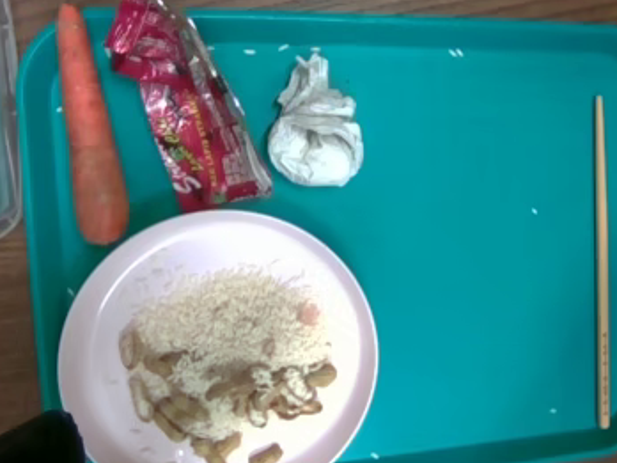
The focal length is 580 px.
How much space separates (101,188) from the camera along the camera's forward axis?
32.2cm

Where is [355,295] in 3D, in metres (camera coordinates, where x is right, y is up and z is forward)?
(0.030, -0.040, 0.358)

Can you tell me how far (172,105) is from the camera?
1.074 feet

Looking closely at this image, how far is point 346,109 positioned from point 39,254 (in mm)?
192

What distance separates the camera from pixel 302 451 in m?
0.373

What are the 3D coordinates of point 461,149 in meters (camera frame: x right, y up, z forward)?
(0.102, 0.054, 0.376)

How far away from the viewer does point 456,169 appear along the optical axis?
0.377m

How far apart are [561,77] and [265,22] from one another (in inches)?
7.97

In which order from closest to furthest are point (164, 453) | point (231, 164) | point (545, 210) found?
point (231, 164), point (164, 453), point (545, 210)

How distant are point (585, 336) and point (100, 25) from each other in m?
0.376

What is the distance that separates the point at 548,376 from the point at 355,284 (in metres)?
0.168

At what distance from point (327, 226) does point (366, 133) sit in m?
0.064

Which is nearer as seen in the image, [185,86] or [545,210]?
[185,86]

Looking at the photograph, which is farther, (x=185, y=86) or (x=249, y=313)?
(x=249, y=313)

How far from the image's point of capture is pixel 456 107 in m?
0.373

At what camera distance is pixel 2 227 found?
1.120 feet

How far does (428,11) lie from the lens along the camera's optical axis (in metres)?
0.369

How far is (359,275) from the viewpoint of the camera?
0.374 meters

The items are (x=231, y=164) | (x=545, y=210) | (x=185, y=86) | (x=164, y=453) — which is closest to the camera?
(x=185, y=86)

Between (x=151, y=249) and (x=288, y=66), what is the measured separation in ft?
0.449

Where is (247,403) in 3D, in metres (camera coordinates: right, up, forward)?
(-0.037, -0.105, 0.353)

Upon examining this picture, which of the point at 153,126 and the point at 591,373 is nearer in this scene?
the point at 153,126

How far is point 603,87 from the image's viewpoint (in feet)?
1.265
